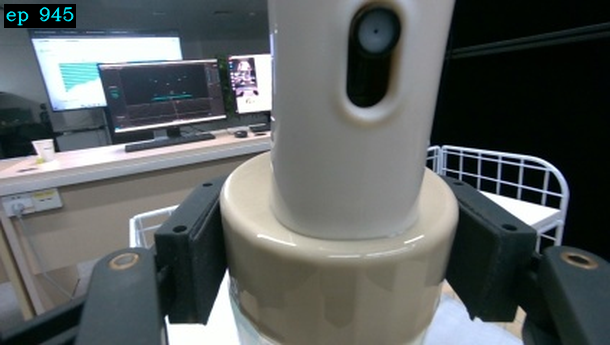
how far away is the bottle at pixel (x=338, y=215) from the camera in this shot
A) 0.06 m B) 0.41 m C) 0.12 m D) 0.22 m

A

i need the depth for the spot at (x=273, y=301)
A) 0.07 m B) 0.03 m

A

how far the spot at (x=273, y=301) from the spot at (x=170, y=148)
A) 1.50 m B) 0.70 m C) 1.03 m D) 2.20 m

A

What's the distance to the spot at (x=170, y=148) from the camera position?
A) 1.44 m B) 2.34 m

A

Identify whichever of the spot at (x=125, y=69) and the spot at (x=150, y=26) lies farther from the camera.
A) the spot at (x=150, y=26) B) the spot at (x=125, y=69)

A

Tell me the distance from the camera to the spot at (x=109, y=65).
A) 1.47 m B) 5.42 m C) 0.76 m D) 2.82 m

A

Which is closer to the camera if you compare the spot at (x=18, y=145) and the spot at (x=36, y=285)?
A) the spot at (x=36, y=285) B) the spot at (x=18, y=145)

A

